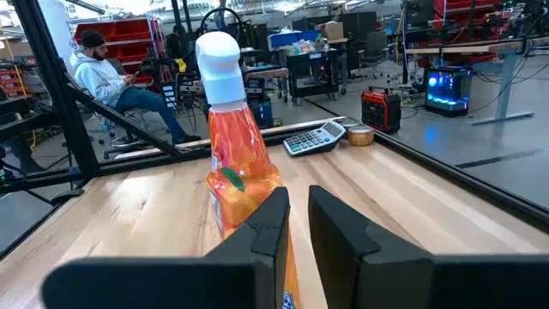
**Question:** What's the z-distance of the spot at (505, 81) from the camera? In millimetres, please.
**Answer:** approx. 2898 millimetres

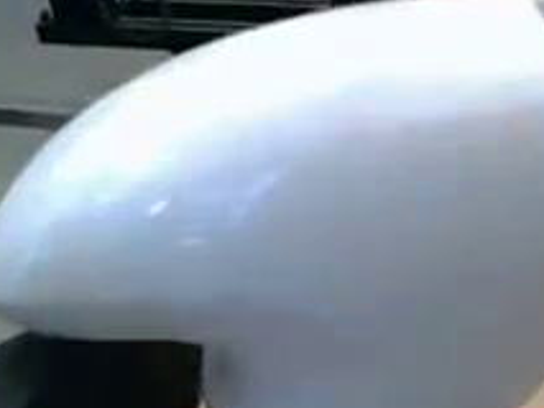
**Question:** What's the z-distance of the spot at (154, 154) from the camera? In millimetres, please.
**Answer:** approx. 71 millimetres

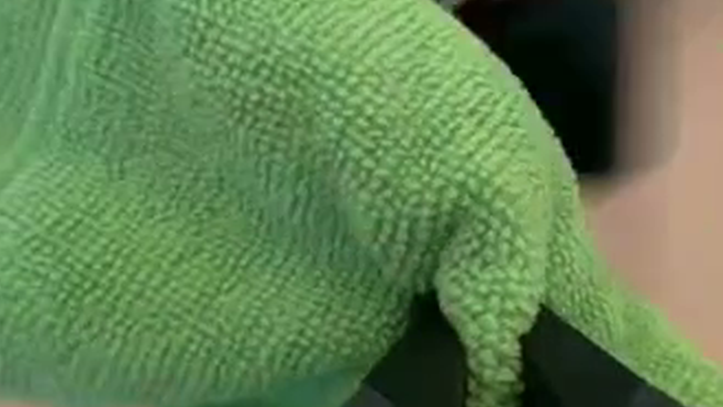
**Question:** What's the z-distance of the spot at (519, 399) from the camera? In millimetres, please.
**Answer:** approx. 83 millimetres

